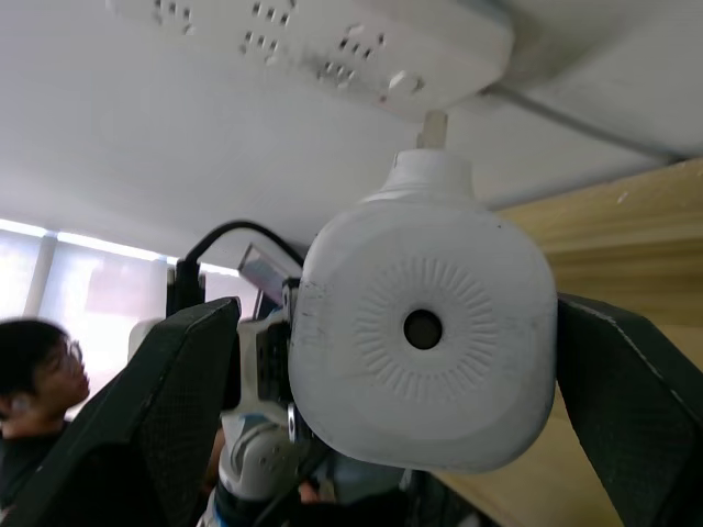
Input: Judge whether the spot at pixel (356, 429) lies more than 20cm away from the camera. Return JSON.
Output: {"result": false}
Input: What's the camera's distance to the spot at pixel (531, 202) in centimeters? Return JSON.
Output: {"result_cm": 42.7}
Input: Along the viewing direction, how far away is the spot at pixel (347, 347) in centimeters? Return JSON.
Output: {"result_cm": 9.3}
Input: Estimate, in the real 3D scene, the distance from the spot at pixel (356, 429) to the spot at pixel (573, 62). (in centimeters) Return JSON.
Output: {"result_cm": 23.2}
